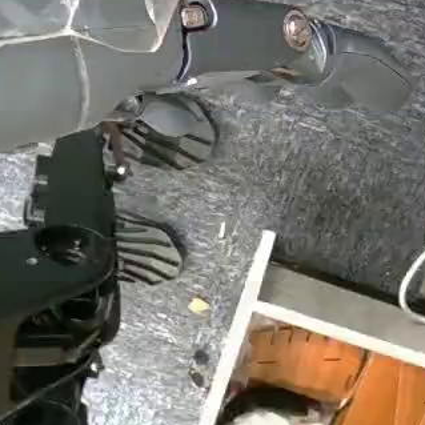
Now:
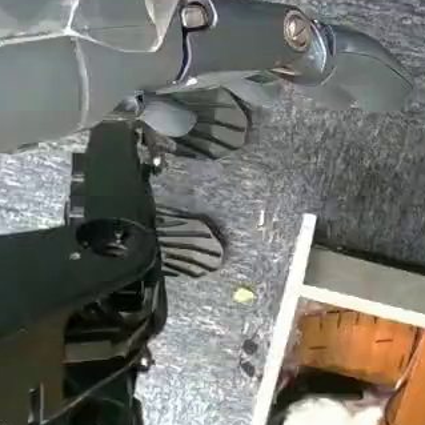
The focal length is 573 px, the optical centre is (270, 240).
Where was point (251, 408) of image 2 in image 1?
[197, 417]
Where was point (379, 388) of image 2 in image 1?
[323, 405]
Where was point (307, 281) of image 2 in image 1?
[261, 297]
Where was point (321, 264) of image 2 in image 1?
[276, 281]
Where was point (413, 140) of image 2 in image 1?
[374, 168]
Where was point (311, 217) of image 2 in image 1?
[270, 234]
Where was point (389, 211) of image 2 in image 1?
[346, 234]
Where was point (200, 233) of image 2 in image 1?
[159, 241]
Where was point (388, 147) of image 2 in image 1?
[349, 172]
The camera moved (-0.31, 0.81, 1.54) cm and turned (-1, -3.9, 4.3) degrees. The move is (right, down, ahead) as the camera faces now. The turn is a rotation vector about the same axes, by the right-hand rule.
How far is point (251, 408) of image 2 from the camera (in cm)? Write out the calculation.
In image 1: (197, 417)
Lens distortion: small
With the camera's turn undone = (197, 417) rotated by (1, 3.9, -4.3) degrees = (250, 409)
Disparity in x = 250 − 251 = -1 px, too small to triangulate
Estimated depth ≈ 108.4 cm
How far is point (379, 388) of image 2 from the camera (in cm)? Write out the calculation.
In image 1: (323, 405)
Lens distortion: small
With the camera's turn undone = (323, 405) rotated by (1, 3.9, -4.3) degrees = (374, 390)
Disparity in x = 374 − 379 = -5 px, too small to triangulate
Estimated depth ≈ 92.1 cm
